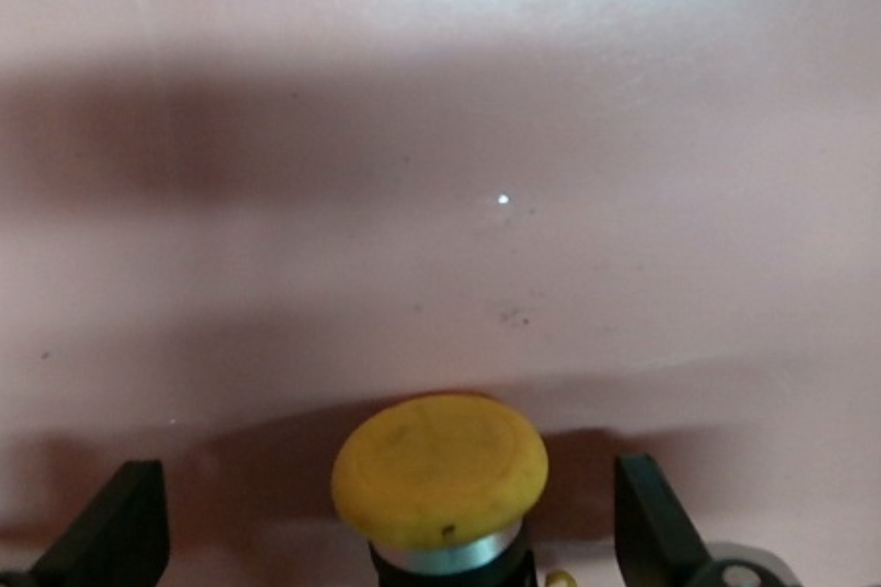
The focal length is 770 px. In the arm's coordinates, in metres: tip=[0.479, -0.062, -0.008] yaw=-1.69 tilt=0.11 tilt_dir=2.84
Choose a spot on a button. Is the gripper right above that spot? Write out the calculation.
Button: at (442, 483)
Spot straight below the gripper: (391, 475)
Error right in the image ≈ 0.011 m
Error up in the image ≈ 0.018 m
Image right, in the arm's axes = (cos(yaw), sin(yaw)) = (cos(-1.69), sin(-1.69)) = (-0.119, -0.993)
Image up, in the arm's axes = (-sin(yaw), cos(yaw)) = (0.993, -0.119)
Move = error right × image right + error up × image up = 0.011 × (-0.119, -0.993) + 0.018 × (0.993, -0.119) = (0.017, -0.013) m
Target = tip + move = (0.479, -0.062) + (0.017, -0.013) = (0.496, -0.075) m
Distance to move = √(0.017² + (-0.013)²) = 0.021 m
Lined up (within 0.02 m)? 0.021 ≥ 0.02, so no
